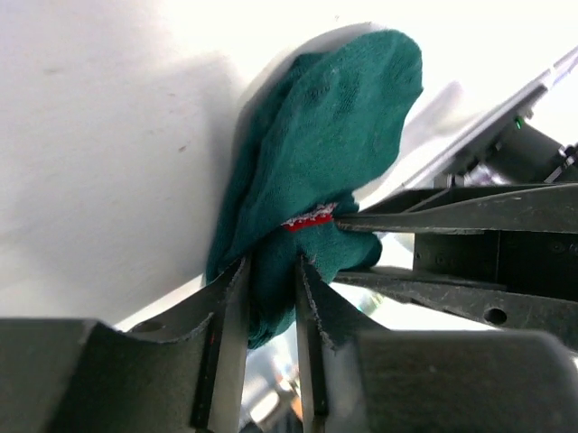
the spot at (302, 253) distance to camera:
144 mm
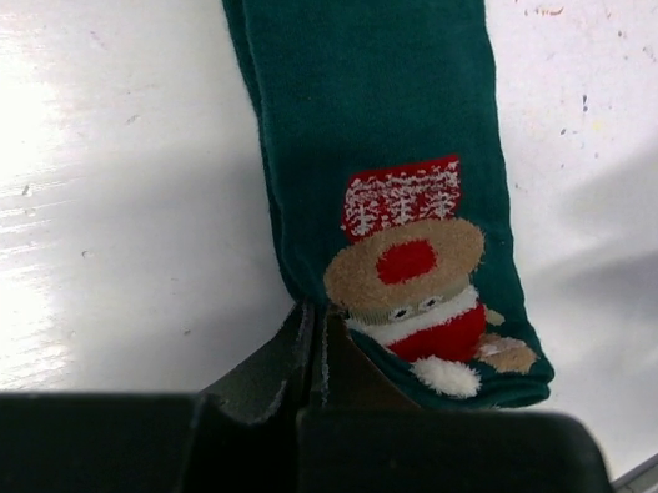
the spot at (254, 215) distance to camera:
143 mm
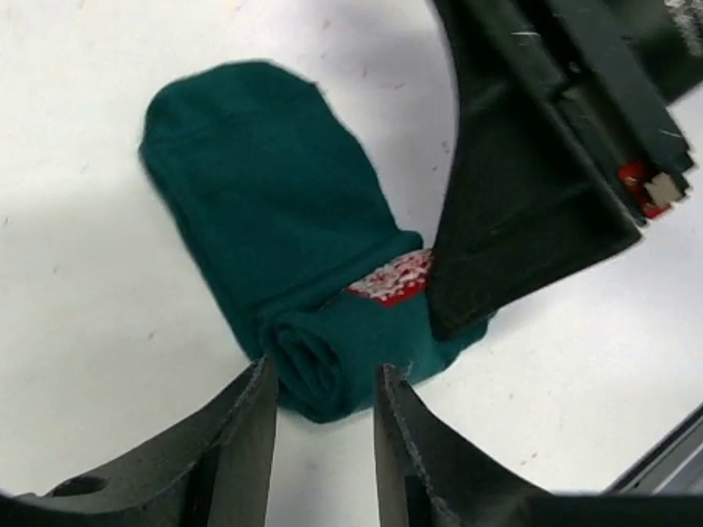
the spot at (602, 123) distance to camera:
182 mm
